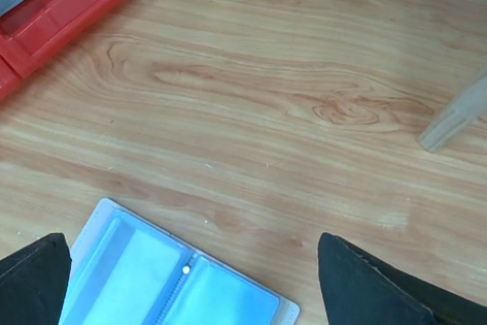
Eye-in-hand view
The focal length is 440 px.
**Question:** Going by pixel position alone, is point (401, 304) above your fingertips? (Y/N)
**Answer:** N

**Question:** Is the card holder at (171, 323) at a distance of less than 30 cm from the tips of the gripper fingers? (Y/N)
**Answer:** Y

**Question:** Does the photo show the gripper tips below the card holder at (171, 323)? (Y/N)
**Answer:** N

